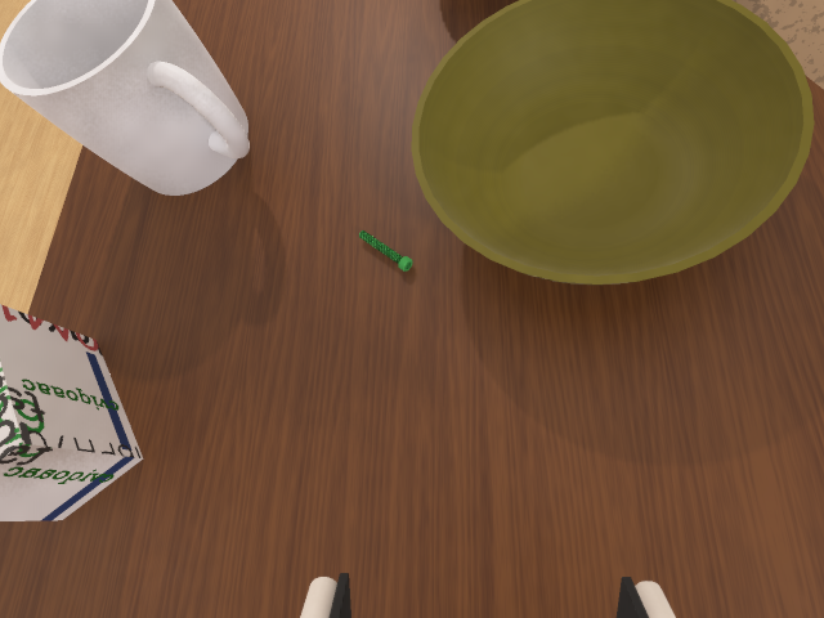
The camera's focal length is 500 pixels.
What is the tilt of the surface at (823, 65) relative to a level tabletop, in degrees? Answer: 36
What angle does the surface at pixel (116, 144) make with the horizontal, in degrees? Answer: 87
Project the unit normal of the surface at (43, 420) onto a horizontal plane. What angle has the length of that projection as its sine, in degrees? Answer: 90
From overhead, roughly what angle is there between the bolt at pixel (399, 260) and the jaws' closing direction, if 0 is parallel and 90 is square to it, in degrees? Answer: 39
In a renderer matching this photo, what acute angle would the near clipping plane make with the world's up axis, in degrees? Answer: 64
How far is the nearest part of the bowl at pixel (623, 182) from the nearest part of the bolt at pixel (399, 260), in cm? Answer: 3.1
